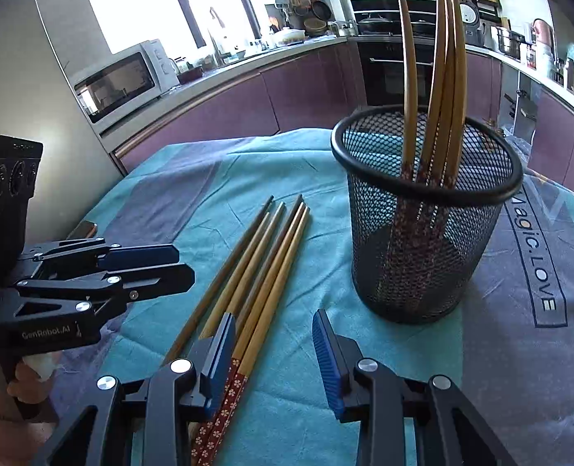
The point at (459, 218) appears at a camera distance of 7.5 cm.
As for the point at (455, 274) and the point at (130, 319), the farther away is the point at (130, 319).
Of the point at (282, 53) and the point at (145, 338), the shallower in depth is the point at (145, 338).
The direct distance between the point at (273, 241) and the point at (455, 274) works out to 12.7 cm.
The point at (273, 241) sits 18.8 cm from the camera.
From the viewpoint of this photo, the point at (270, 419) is 10.4 cm away.
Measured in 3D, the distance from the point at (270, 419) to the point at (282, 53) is 130.6 cm.
